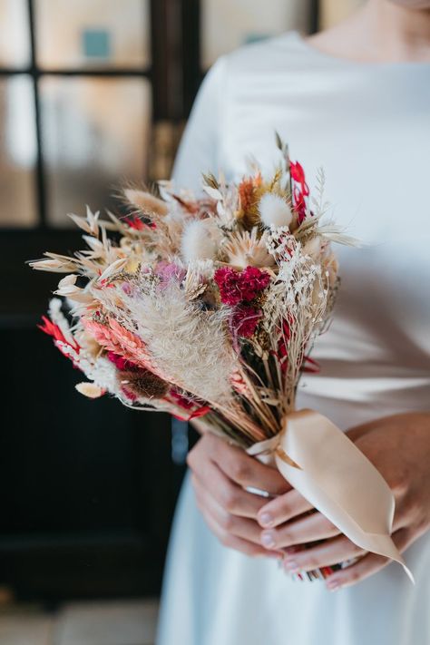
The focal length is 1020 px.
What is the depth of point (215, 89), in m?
1.044
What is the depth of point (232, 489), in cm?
86.6
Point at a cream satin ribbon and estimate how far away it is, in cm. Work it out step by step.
Location: (336, 481)
Edge pixels: (285, 419), (412, 581)
Apparent span = √((412 - 285)² + (581 - 419)²) = 206 px
Real span ≈ 16.3 cm
Distance = focal length × real span / apparent span = 1020 × 16.3 / 206 = 80.7 cm
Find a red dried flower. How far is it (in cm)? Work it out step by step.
Location: (299, 190)
Edge pixels: (297, 161), (301, 222)
Apparent span = √((301 - 297)² + (222 - 161)²) = 61 px
Real span ≈ 4.7 cm
Distance = focal length × real span / apparent span = 1020 × 4.7 / 61 = 78.6 cm
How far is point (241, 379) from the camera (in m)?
0.785
